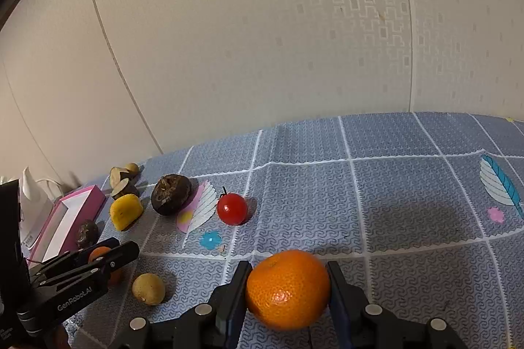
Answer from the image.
<question>Which side of the small tan fruit at pixel x=149, y=290 is the brighter orange at pixel x=289, y=287 not on, left or right?
(a) left
(b) right</question>
<answer>(a) left</answer>
<question>Of the left or right border of the picture, which does the blue patterned cloth at pixel x=386, y=194 sit nearer to?
(a) left
(b) right</question>
<answer>(b) right</answer>
<question>Sweeping across the picture rightward, which of the small tan fruit at pixel x=149, y=290 or the brighter orange at pixel x=289, y=287 gets touched first?
(a) the small tan fruit
(b) the brighter orange</question>
<answer>(a) the small tan fruit</answer>
